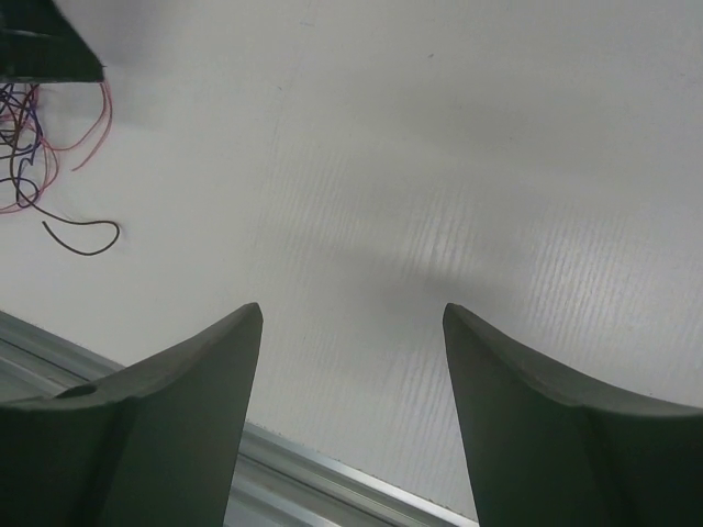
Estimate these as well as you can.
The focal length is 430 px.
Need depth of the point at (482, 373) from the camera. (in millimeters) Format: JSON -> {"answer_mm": 109}
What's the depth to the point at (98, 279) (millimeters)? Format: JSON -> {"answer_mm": 335}
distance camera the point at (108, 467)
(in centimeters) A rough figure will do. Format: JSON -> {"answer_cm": 6}
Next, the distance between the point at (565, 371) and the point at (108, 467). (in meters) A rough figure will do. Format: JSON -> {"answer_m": 0.09}
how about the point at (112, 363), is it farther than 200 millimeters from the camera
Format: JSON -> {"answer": true}
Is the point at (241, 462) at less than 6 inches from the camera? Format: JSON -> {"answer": false}
